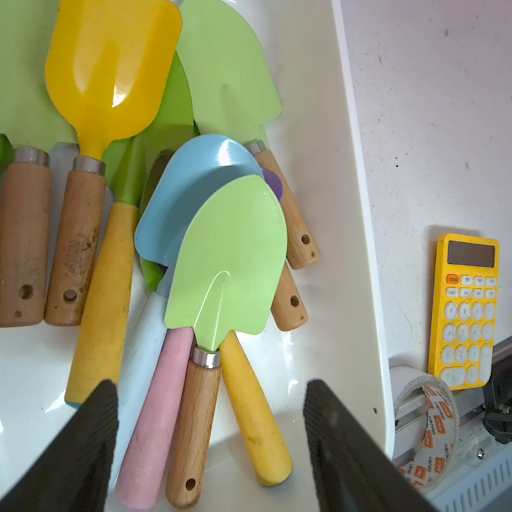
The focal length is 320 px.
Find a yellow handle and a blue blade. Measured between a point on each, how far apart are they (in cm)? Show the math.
Yellow handle: pixel (251, 414), depth ~ 20.7 cm
Blue blade: pixel (197, 168), depth ~ 19.2 cm
Offset in the image plane ~ 14.9 cm
Depth offset = 20.7 - 19.2 = 1.5 cm
Distance = sqrt(offset in the image plane**2 + depth offset**2) = sqrt(14.9**2 + 1.5**2) = 15.0 cm
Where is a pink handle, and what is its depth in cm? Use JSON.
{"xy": [155, 414], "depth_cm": 19.0}
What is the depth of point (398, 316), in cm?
29.5
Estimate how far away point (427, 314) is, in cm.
31.0
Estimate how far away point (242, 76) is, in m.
0.235
